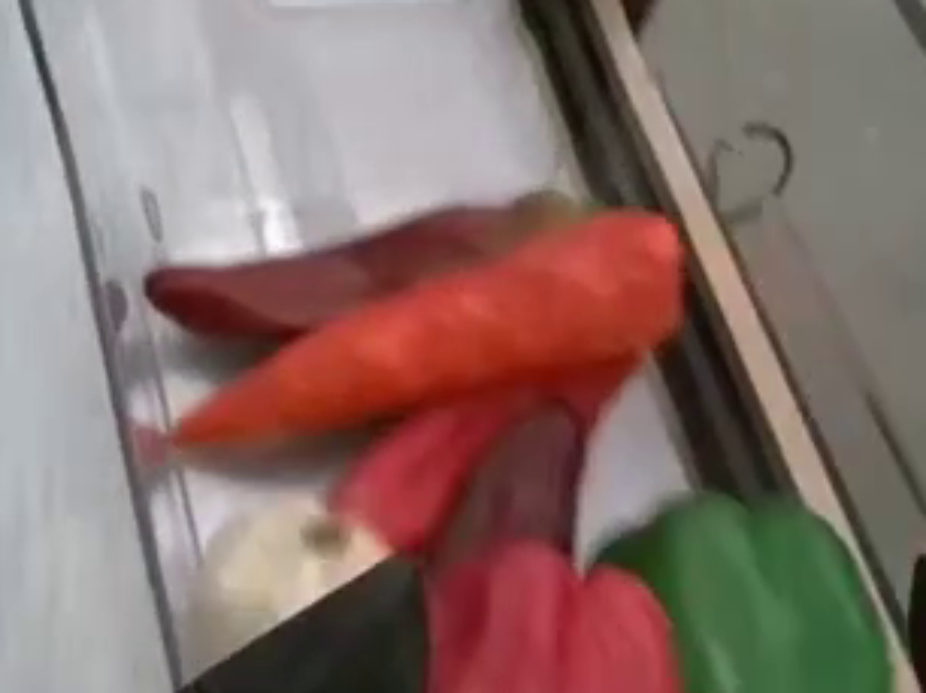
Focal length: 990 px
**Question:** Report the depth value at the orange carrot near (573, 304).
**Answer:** Roughly 27.3 centimetres

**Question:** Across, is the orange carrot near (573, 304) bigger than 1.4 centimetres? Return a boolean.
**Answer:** True

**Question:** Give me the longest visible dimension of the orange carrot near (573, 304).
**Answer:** Roughly 12.6 centimetres

